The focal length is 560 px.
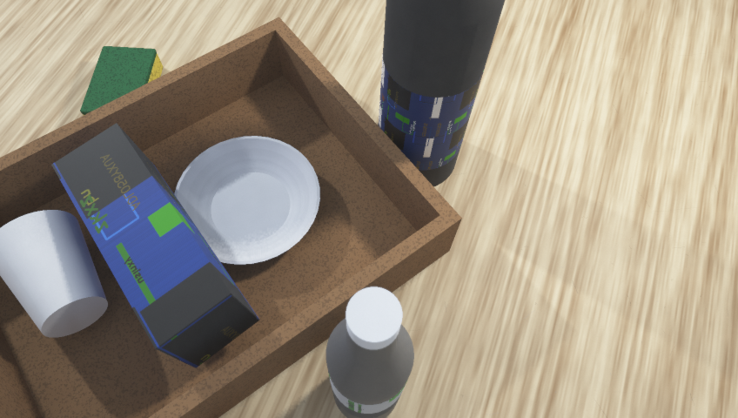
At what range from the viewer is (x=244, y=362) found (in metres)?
0.436

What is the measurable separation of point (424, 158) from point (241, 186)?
19.4cm

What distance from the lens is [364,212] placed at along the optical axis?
579mm

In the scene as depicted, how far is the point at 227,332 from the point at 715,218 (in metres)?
0.507

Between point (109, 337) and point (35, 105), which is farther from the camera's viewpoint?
point (35, 105)

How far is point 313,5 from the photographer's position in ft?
2.348

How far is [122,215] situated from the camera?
463 millimetres

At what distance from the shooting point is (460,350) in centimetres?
51.9

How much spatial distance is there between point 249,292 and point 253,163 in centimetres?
14.0

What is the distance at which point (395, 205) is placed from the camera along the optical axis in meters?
0.582

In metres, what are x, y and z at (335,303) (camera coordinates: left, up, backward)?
(0.028, -0.078, -0.459)

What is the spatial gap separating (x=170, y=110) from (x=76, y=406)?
0.972 ft

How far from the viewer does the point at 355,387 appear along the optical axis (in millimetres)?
358

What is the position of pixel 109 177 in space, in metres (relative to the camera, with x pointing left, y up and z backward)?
(0.224, 0.027, -0.482)

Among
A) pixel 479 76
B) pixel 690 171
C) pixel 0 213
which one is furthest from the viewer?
pixel 690 171

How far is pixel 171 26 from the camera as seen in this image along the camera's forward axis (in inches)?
27.32

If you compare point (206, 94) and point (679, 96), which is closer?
point (206, 94)
